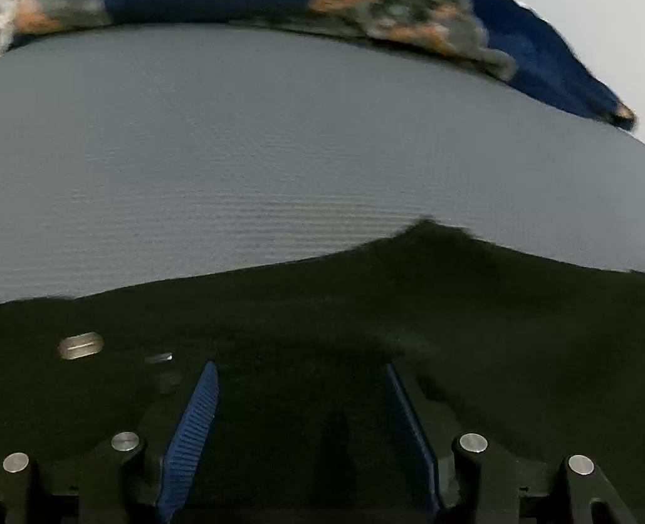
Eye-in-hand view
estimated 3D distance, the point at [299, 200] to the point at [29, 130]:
241 millimetres.
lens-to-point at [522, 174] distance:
338 millimetres.
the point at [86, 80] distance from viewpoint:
295 millimetres.
